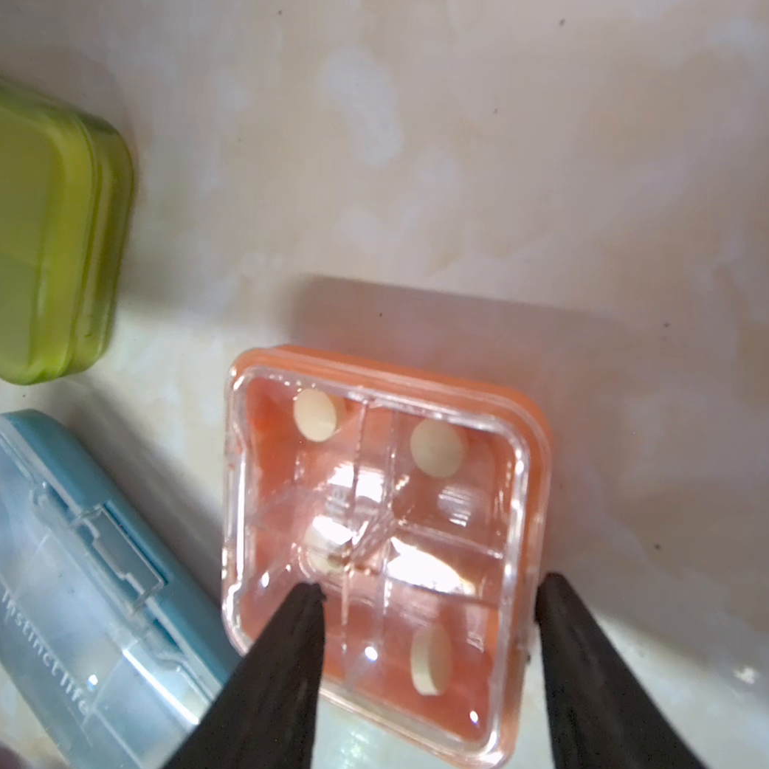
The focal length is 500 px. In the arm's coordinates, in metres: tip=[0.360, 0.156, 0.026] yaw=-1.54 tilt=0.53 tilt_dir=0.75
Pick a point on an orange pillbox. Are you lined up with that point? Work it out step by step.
Orange pillbox: at (383, 550)
Going straight down, the gripper lands at: (437, 614)
Offset right in the picture ≈ -0.012 m
Offset up in the picture ≈ 0.009 m
Picture right, in the arm's axes = (cos(yaw), sin(yaw)) = (cos(-1.54), sin(-1.54)) = (0.031, -1.000)
Picture up, in the arm's axes = (-sin(yaw), cos(yaw)) = (1.000, 0.031)
Move = offset right · picture right + offset up · picture up = -0.012 · (0.031, -1.000) + 0.009 · (1.000, 0.031) = (0.009, 0.012) m
Goal = tip + move = (0.360, 0.156) + (0.009, 0.012) = (0.369, 0.168) m
Distance to move = √(0.009² + 0.012²) = 0.015 m
Lined up (within 0.02 m)? 0.015 < 0.02, so yes
